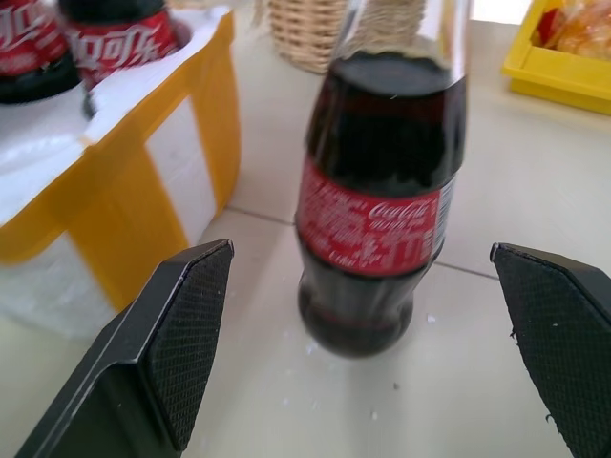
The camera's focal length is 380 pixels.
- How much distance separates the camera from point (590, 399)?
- 6.4 cm
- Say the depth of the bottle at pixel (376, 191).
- 11.1 cm
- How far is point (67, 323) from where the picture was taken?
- 15.5 cm
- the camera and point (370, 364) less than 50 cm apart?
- yes
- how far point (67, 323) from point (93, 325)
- 1.0 cm
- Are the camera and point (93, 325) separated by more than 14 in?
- no
